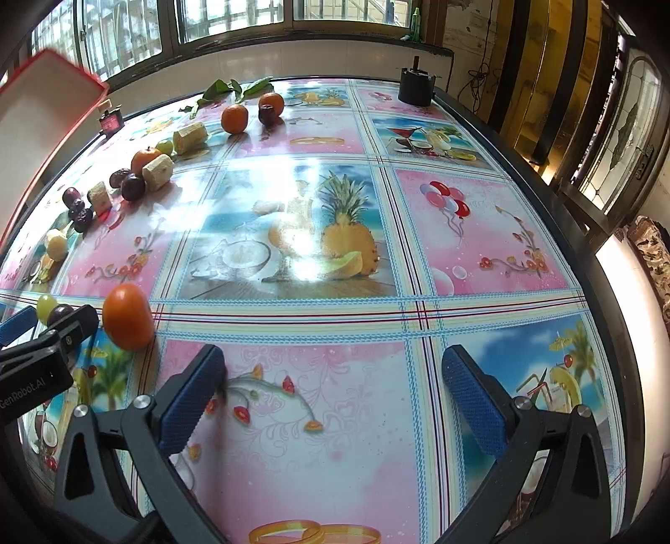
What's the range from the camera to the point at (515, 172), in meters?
I'd estimate 0.214 meters.
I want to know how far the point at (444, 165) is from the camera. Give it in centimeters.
Its depth is about 21.7 centimeters.
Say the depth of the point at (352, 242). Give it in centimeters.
About 15.4 centimeters.
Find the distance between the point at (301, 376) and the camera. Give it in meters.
0.108 meters or so.
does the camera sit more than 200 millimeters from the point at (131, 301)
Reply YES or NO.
NO.
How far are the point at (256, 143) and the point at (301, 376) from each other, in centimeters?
About 23.1 centimeters.
